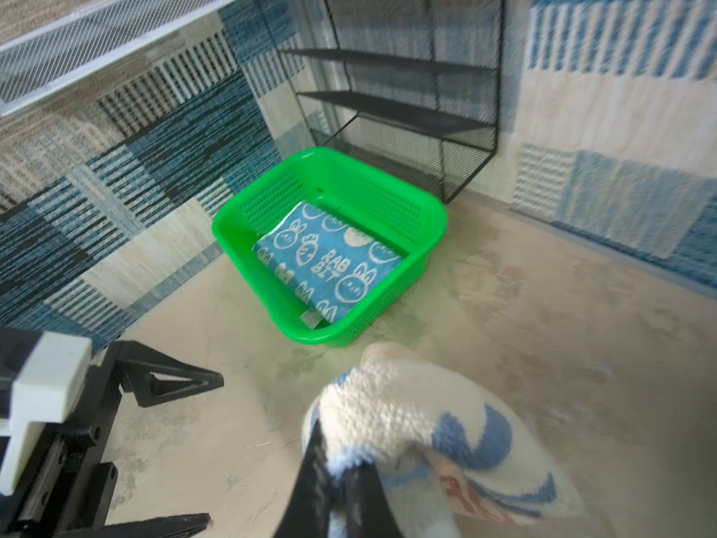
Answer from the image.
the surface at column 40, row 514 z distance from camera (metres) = 0.159
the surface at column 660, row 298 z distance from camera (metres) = 0.375
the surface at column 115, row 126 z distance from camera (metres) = 0.476
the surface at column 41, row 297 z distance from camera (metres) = 0.511
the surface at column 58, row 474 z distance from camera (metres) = 0.174
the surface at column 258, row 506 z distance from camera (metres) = 0.338
